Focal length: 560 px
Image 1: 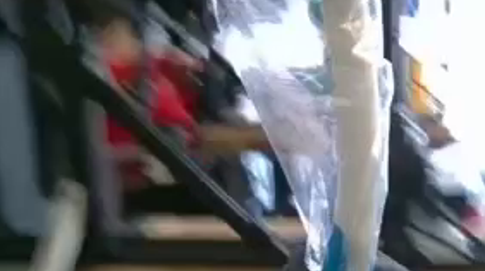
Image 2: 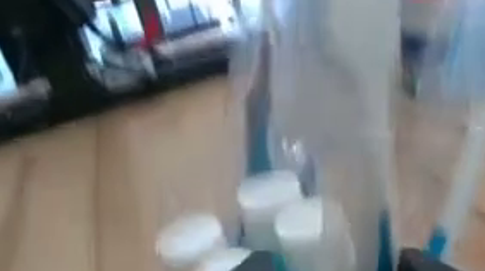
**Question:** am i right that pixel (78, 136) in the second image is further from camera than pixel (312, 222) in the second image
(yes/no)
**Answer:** yes

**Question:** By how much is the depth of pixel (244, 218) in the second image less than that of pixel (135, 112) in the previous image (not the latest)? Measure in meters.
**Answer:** 0.486 metres

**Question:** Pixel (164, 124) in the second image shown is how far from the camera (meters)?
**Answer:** 0.520 metres

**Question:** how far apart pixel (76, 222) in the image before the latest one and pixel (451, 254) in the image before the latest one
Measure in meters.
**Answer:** 0.431 metres

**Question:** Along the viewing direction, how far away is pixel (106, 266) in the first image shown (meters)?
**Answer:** 0.693 metres

